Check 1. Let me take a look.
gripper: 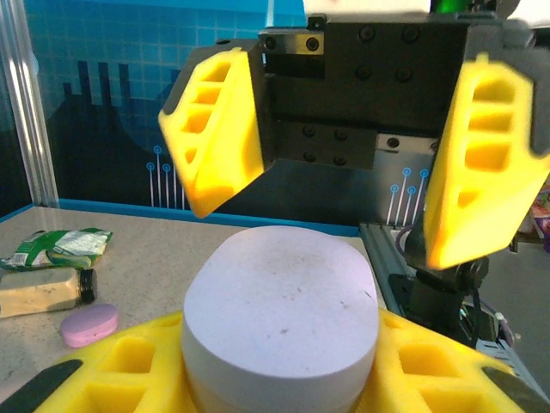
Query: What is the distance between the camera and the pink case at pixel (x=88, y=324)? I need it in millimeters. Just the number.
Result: 373
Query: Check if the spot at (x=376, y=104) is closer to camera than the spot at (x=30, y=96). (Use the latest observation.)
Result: Yes.
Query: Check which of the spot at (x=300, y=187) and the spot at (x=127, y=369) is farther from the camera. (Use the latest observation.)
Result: spot at (x=300, y=187)
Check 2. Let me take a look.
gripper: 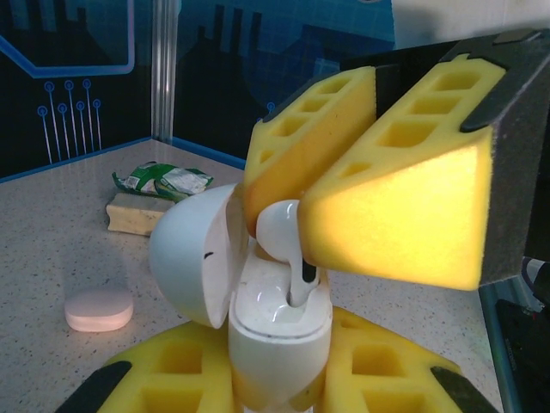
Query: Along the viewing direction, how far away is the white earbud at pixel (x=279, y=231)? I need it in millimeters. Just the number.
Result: 72
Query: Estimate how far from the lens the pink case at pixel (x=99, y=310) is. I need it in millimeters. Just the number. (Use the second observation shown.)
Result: 306
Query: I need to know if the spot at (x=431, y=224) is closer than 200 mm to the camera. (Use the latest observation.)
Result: Yes.
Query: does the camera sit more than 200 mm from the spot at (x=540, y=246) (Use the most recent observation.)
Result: No.
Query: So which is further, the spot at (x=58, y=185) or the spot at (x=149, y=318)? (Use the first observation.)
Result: spot at (x=58, y=185)
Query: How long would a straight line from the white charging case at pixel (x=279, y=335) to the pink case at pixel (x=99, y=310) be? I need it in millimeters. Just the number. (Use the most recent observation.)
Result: 307
